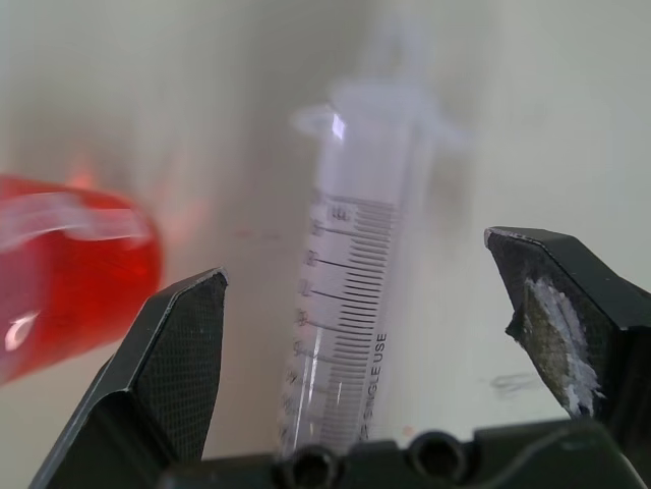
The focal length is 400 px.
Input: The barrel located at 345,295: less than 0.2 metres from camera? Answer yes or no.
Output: Yes.
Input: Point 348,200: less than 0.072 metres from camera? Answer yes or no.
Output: No.
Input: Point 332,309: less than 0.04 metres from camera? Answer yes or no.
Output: No.
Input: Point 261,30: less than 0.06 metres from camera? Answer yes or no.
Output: No.
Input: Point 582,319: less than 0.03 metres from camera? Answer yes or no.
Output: No.
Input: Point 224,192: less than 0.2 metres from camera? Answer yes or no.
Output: Yes.
